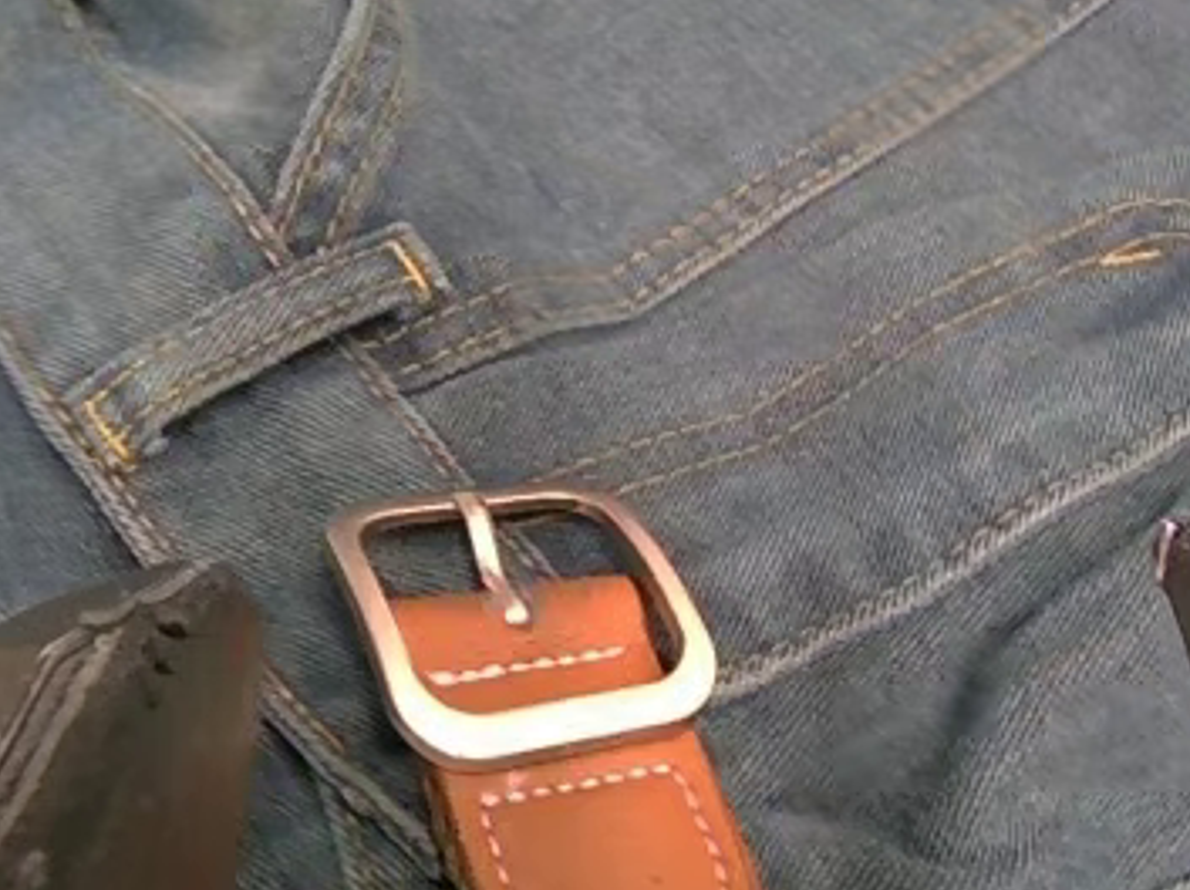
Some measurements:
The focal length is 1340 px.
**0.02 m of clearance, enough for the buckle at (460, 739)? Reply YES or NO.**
NO

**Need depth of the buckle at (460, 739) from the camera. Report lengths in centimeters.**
15.3 cm

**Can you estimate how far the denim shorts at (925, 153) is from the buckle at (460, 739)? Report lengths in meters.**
0.136 m

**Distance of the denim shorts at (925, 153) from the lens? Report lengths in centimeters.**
22.9 cm

